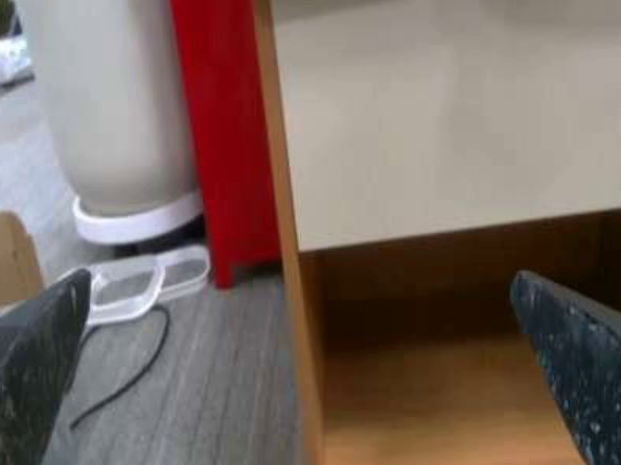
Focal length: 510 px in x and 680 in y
proximity winner pixel (156, 235) vs pixel (465, 16): pixel (465, 16)
pixel (487, 446) camera range: 20.4 inches
range to pixel (541, 49): 13.8 inches
pixel (335, 216) vs pixel (22, 245) farther: pixel (22, 245)
